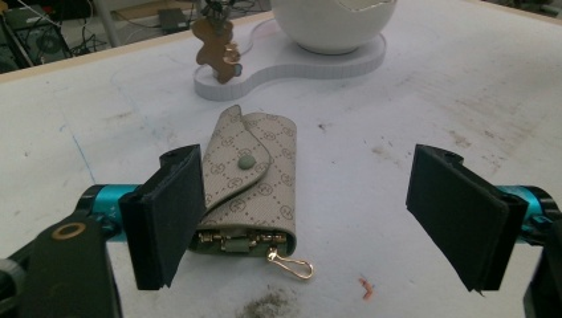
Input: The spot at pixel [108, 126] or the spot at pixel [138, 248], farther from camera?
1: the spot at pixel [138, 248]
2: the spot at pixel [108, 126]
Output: 2: the spot at pixel [108, 126]
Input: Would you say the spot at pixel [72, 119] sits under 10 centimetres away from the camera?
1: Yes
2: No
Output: 2: No
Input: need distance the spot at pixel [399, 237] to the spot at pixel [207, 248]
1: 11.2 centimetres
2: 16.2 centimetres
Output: 1: 11.2 centimetres
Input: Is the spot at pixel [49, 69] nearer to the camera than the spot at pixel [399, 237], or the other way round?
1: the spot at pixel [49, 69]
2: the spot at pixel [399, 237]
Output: 2: the spot at pixel [399, 237]
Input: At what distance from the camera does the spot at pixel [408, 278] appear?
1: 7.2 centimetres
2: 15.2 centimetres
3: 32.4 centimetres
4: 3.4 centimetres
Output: 2: 15.2 centimetres
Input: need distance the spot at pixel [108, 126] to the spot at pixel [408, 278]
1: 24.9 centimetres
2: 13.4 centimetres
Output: 1: 24.9 centimetres
